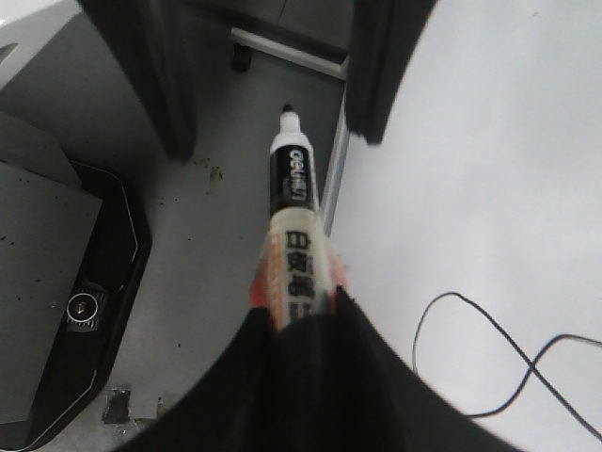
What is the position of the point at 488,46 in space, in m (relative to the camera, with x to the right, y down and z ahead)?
(0.149, -0.132, 0.365)

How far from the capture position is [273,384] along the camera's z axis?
0.08 metres

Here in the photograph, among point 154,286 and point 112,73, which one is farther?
point 112,73

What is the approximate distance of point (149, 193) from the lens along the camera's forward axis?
3.491 ft

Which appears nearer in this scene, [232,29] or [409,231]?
[409,231]

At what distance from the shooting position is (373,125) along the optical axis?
13.6cm

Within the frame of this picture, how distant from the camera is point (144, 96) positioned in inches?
4.80

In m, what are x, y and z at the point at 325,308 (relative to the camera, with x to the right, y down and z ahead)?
(0.007, 0.022, 0.111)

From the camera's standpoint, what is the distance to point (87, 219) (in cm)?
80.1

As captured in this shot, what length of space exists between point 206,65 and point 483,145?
0.94 meters

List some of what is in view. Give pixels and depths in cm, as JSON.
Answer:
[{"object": "black case", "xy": [85, 311], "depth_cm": 82.0}]

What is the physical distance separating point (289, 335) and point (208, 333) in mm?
995

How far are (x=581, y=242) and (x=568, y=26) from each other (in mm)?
154

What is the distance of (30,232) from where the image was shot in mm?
641

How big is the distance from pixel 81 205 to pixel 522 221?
680 millimetres

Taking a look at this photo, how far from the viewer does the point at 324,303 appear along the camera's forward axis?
4.41 inches

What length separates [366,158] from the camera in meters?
0.42
